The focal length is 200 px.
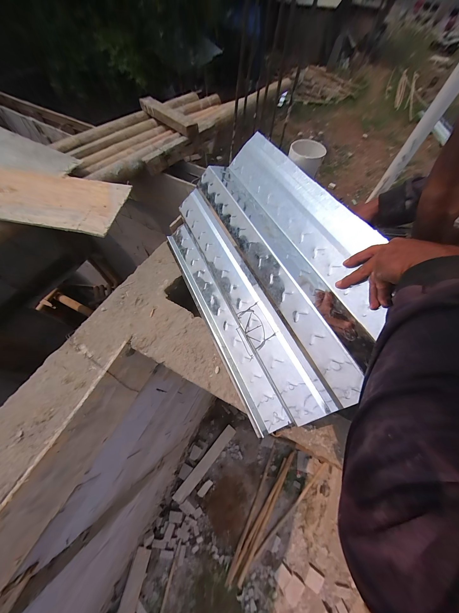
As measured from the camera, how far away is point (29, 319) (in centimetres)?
185.0

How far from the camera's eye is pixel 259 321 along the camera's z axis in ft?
1.314

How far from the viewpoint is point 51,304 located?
2.001 metres

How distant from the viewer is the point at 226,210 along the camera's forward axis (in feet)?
1.556

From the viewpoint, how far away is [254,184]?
0.483 m

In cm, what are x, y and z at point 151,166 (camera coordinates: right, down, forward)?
(-29.5, -52.6, 76.2)

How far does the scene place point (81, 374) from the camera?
46.6 cm

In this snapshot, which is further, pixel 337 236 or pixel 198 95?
pixel 198 95

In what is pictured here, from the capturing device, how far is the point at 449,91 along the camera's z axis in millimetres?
402

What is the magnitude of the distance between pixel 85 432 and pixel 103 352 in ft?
0.621

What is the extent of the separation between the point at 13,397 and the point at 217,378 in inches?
17.58

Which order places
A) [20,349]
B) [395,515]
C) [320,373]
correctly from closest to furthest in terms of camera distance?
[395,515] → [320,373] → [20,349]

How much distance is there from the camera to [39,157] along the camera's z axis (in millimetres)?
702

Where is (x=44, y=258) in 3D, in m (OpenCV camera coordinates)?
(-1.584, -0.410, 1.731)

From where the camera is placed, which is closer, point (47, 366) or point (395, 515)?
point (395, 515)

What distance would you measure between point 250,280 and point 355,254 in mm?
185

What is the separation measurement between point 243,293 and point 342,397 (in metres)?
0.248

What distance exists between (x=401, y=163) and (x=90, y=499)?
4.616 feet

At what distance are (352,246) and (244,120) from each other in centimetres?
53.0

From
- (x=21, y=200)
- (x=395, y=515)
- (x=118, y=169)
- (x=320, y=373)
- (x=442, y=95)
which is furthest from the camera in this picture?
(x=118, y=169)

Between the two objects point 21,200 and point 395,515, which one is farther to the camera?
point 21,200

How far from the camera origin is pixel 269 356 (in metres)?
0.380

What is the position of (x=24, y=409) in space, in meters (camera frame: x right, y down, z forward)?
(-0.437, 0.220, 0.432)
